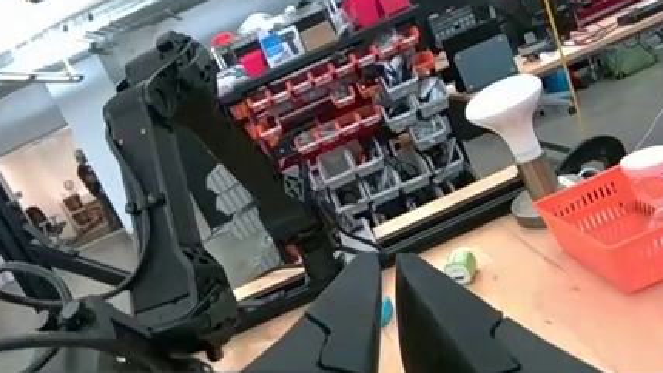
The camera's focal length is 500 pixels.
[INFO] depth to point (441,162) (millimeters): 2301
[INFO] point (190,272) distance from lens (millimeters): 380
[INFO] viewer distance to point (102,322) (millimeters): 293
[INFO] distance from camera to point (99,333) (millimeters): 287
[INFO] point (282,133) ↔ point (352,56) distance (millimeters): 473
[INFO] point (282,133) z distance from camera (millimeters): 2323
